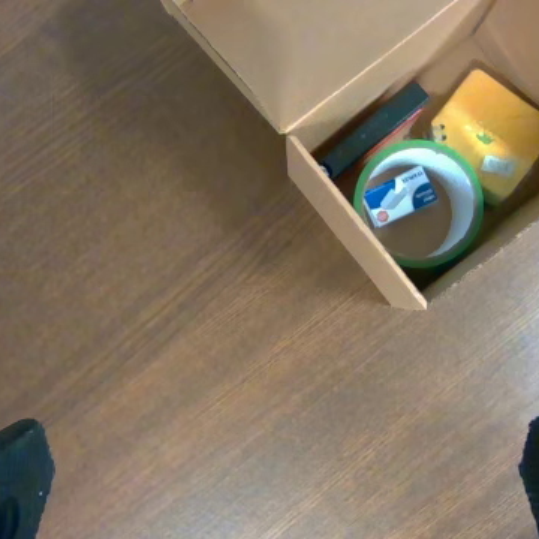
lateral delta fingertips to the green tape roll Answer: About 0.112 meters right.
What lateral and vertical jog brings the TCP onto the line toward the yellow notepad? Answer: Adjust 0.149 meters right and 0.009 meters up.
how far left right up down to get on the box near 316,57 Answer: Adjust 0.014 meters right and 0.059 meters up.
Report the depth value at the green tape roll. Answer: Roughly 0.348 meters.
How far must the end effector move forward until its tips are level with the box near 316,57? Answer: Approximately 0.253 meters.
